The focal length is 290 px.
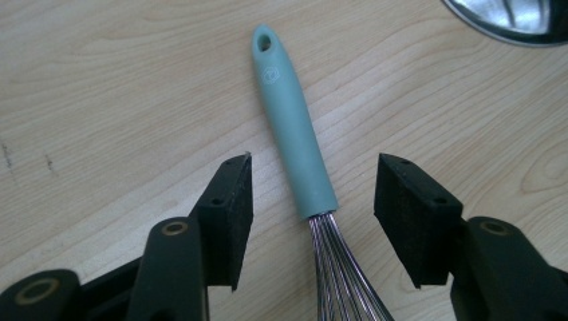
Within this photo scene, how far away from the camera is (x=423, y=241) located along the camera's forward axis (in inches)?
2.94

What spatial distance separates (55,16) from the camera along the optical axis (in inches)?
7.70

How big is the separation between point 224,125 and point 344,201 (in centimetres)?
8.8

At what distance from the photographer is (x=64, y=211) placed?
168 millimetres

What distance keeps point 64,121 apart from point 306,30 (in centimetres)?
16.6

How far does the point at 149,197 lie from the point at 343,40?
0.530 ft

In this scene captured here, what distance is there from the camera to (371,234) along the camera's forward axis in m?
0.171

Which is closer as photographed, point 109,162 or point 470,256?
point 470,256

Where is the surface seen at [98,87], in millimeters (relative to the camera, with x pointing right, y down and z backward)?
(-119, -47, -185)

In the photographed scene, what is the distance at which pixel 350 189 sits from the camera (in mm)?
176

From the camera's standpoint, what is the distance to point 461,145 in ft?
0.606

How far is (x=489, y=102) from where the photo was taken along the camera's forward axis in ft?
0.631

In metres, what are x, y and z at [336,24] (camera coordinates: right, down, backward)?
(0.037, -0.095, -0.201)

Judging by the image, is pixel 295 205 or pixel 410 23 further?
pixel 410 23

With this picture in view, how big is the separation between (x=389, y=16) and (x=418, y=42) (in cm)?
2.8

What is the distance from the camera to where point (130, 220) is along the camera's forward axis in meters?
0.168

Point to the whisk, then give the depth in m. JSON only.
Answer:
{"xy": [295, 134], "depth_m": 0.157}

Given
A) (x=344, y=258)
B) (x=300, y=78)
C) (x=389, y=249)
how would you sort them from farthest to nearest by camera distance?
1. (x=300, y=78)
2. (x=389, y=249)
3. (x=344, y=258)
